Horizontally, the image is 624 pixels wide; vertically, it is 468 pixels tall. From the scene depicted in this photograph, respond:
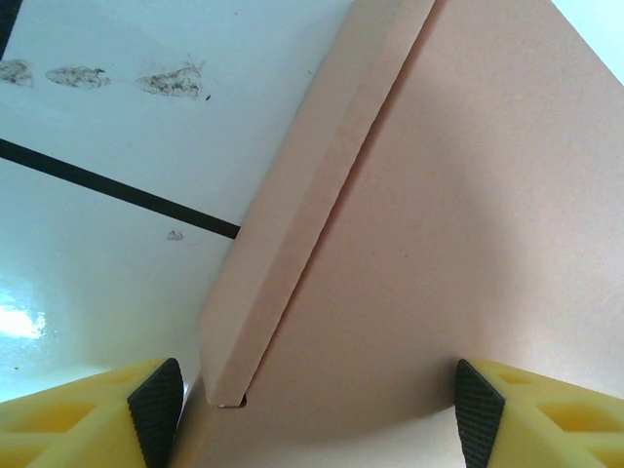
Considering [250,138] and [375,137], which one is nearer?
[375,137]

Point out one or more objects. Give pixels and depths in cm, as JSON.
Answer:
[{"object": "paper box", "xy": [439, 244], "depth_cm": 8.5}]

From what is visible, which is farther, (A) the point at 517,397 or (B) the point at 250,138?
(B) the point at 250,138

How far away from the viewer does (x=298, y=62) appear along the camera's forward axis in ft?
0.34

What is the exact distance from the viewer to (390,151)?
0.08m

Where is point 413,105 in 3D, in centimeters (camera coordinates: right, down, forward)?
(2.1, -2.6, 7.6)

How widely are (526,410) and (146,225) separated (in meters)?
0.09

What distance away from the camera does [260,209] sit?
96mm

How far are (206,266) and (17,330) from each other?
4.7cm

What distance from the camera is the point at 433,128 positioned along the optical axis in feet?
0.26

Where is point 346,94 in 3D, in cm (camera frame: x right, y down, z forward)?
(0.7, -2.9, 7.8)

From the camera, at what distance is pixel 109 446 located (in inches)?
2.54

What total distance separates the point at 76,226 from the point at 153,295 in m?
0.03

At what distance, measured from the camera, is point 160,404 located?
84mm

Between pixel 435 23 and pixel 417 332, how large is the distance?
6.5 centimetres

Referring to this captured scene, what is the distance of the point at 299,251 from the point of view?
0.242ft

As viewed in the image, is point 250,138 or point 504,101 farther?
point 250,138

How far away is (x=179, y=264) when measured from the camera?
0.10 m
